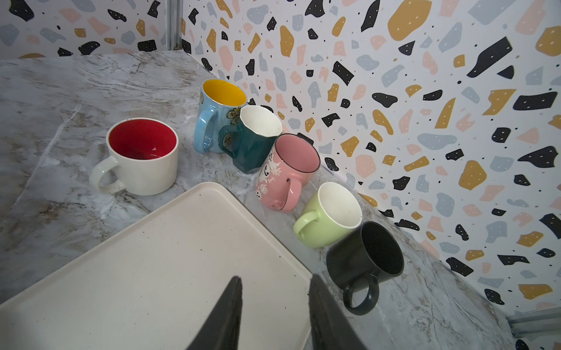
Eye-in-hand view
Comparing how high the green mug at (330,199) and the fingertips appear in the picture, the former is higher.
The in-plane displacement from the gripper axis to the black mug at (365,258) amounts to 5 inches right and 6 inches down.
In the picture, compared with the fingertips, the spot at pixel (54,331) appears lower.
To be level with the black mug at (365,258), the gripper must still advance 6 inches.
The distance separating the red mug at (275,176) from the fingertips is 9 inches.
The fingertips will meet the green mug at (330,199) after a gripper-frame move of 4 inches right, 4 inches down and 9 inches forward.
